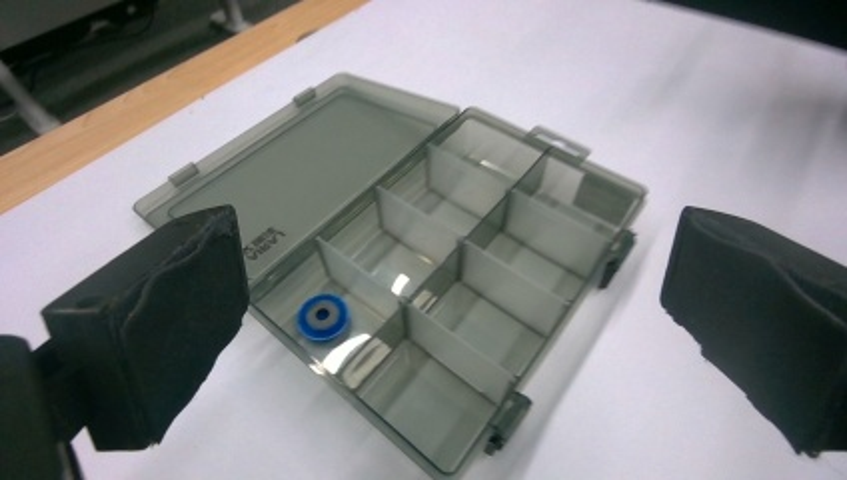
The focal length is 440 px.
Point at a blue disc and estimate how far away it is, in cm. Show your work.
Location: (322, 315)
Edges: (298, 318), (348, 318)
Size in pixels = 348 − 298 = 50 px
True size ≈ 2.9 cm
Distance from the camera = focal length × true size / size in pixels = 440 × 2.9 / 50 = 25.5 cm
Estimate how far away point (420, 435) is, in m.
0.214
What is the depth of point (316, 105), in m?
0.367
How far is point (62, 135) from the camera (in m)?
0.379
